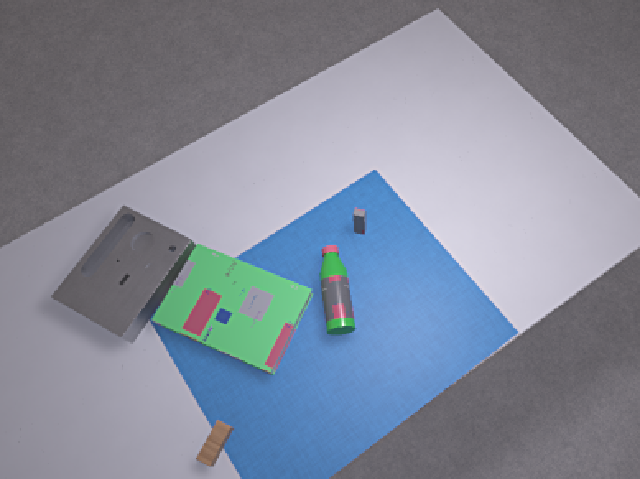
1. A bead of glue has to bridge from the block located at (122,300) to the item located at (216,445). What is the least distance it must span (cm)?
roughly 22 cm
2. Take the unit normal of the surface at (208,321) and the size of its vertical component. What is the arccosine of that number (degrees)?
roughly 0 deg
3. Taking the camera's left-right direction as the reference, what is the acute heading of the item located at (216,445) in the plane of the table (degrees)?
roughly 63 deg
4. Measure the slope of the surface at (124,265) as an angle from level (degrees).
roughly 1 deg
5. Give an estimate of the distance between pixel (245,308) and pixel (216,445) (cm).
roughly 23 cm
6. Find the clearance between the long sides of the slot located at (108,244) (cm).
roughly 3 cm
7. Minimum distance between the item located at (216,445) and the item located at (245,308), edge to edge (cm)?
roughly 10 cm
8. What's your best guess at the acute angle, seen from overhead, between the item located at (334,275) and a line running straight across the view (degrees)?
roughly 83 deg
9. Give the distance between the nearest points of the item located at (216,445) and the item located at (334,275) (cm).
roughly 22 cm
